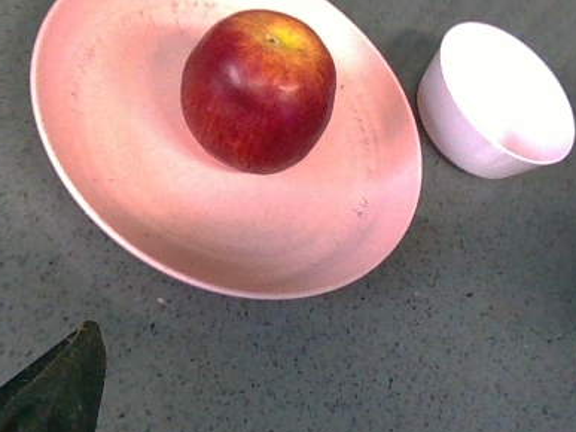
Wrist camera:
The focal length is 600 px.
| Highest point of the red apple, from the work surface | 0.070 m. |
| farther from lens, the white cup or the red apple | The white cup. |
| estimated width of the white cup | 0.113 m. |
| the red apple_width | 0.074 m. |
